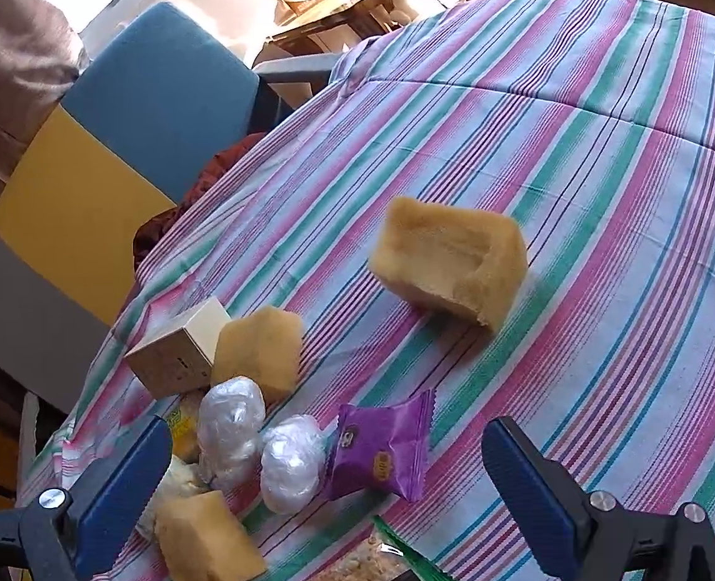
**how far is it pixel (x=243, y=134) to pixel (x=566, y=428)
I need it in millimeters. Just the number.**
911

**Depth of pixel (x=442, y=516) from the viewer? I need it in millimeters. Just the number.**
161

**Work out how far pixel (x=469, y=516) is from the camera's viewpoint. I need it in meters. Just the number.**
0.154

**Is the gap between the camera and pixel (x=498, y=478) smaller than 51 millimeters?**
No

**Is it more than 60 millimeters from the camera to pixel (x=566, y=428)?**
Yes

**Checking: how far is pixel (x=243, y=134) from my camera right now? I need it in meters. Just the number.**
0.853

